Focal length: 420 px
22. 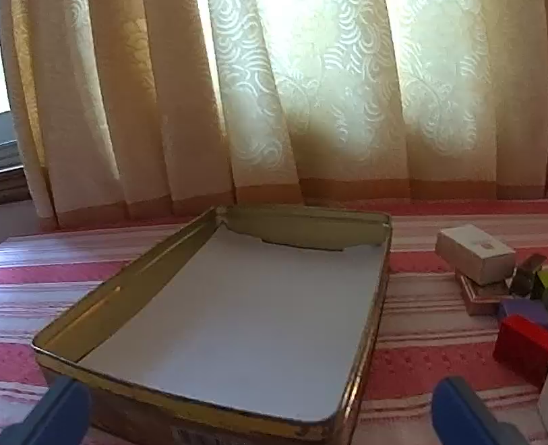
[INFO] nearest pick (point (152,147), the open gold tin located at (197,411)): The open gold tin located at (197,411)
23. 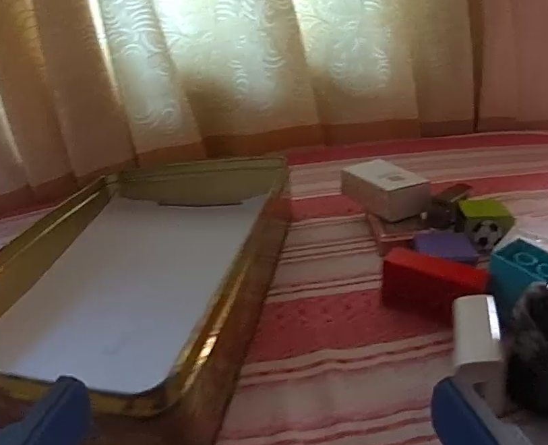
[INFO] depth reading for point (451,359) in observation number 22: 0.260 metres
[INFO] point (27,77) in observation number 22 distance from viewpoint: 0.519 metres
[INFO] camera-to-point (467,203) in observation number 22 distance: 0.583 metres
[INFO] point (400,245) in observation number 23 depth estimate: 0.290 metres
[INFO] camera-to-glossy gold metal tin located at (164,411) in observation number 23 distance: 0.130 metres
